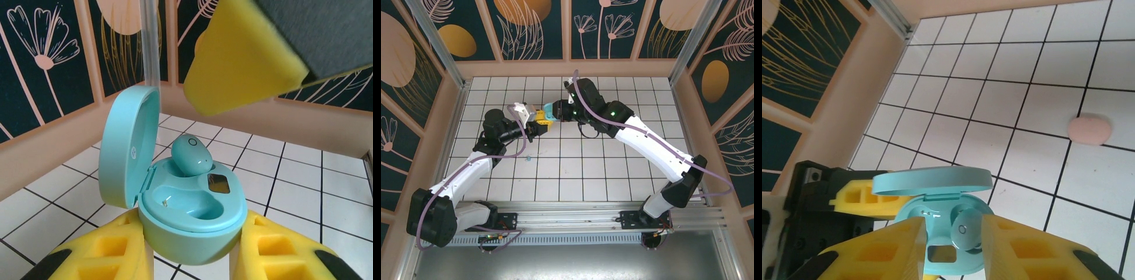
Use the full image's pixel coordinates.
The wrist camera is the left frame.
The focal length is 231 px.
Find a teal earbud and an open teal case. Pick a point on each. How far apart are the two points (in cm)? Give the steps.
Teal earbud: at (192, 154), depth ≈ 9.7 cm
Open teal case: at (195, 210), depth ≈ 8.5 cm
Gap in the image plane ≈ 2.0 cm
Depth gap = 9.7 - 8.5 = 1.2 cm
Straight-line distance = √(gap in the image plane² + depth gap²) = √(2.0² + 1.2²) = 2.3 cm
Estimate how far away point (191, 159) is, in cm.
9.6
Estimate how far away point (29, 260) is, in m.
0.37
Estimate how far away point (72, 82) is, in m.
0.59
